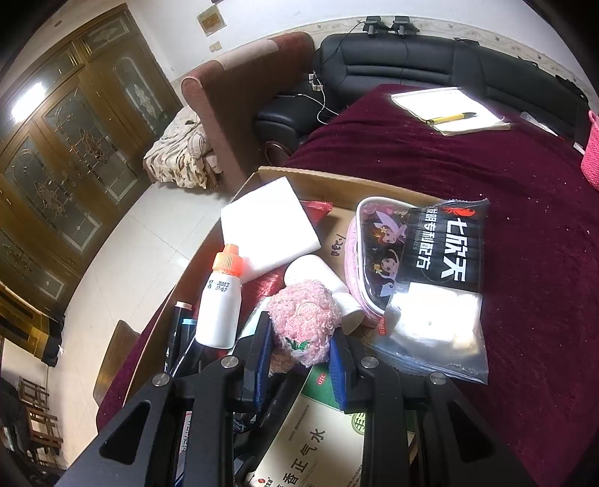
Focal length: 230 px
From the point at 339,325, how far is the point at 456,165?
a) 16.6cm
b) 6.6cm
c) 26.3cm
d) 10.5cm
c) 26.3cm
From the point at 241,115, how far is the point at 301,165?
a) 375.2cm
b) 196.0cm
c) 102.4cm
c) 102.4cm
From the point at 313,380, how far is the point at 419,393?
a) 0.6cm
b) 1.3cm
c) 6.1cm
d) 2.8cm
c) 6.1cm
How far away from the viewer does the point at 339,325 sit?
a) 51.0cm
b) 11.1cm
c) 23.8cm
b) 11.1cm
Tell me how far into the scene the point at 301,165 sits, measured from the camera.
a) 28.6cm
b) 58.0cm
a) 28.6cm
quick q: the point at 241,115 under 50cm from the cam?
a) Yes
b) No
b) No
